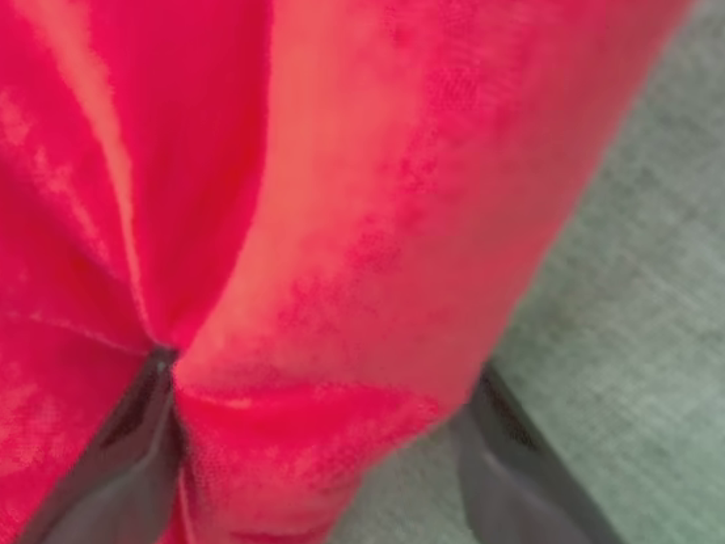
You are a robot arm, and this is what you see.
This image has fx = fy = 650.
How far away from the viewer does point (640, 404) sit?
0.073 metres.

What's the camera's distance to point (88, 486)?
0.073 metres.

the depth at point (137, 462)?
0.078 metres.

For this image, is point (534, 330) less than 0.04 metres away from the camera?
No.

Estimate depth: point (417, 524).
0.084 metres.

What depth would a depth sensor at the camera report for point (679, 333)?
0.071 metres.

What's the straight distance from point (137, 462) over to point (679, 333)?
0.065 metres.

